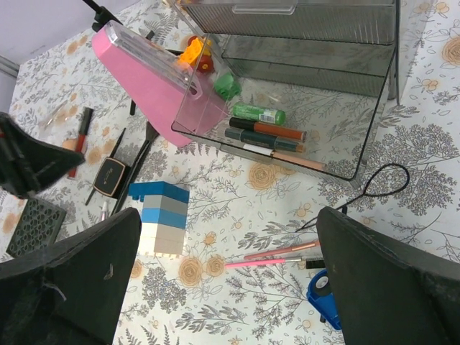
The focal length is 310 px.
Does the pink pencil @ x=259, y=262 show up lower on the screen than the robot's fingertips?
yes

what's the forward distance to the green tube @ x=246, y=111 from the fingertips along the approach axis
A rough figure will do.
23 centimetres

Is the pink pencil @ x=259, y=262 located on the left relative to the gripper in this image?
no

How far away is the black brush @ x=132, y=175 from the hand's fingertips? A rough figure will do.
43 centimetres

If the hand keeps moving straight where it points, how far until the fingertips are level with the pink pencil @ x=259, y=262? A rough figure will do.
9 centimetres

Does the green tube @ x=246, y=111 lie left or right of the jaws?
right

